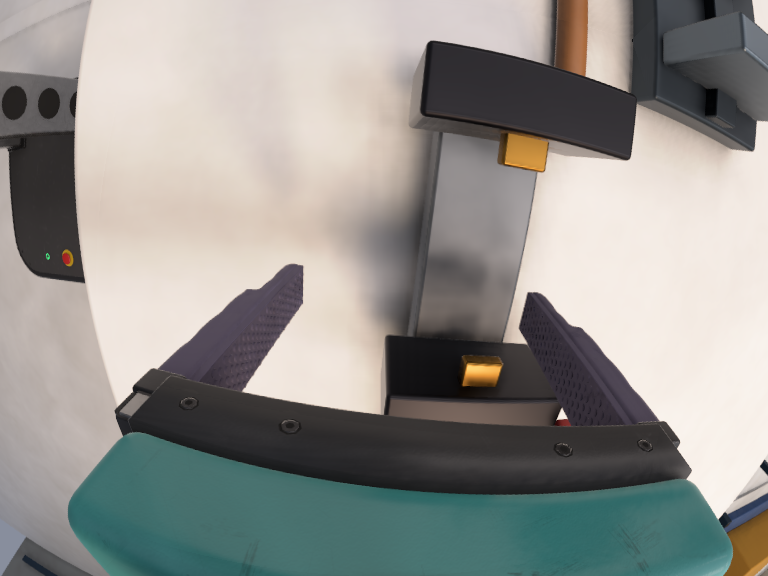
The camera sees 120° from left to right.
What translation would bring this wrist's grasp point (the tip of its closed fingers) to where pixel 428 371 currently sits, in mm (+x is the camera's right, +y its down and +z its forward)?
(9, 45, 9)

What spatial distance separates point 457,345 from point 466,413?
0.063 meters

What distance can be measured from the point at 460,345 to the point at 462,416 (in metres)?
0.064

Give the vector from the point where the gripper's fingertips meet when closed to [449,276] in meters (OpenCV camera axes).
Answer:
(0.027, -0.013, 0.037)

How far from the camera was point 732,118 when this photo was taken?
179 mm

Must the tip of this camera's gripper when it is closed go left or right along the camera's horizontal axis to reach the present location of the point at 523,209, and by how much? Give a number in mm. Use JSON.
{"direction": "right", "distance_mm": 75}

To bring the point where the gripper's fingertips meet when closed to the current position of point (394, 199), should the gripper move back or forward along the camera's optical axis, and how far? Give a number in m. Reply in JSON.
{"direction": "forward", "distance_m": 0.050}

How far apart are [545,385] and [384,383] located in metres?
0.101

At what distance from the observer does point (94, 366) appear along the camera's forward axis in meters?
1.186

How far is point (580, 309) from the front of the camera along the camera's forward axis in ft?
0.952

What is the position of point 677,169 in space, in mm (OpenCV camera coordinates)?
(264, -107, 244)

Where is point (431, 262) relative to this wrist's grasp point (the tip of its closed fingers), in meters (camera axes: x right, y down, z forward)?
(0.014, -0.022, 0.034)

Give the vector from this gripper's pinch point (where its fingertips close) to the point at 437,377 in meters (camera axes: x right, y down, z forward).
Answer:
(0.014, 0.047, 0.004)

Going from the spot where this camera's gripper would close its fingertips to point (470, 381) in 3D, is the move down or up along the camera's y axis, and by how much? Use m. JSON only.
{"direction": "down", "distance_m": 0.049}

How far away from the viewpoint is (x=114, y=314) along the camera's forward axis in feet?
0.949

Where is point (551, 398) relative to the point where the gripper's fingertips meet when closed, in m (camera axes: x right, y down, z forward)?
(0.083, 0.060, -0.011)

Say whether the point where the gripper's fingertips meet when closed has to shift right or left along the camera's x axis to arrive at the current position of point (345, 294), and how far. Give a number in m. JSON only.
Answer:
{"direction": "left", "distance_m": 0.047}

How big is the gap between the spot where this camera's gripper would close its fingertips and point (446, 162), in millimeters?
87

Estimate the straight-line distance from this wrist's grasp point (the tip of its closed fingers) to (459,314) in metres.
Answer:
0.061

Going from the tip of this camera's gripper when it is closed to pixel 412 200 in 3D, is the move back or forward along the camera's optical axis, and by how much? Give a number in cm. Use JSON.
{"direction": "forward", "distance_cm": 5.1}
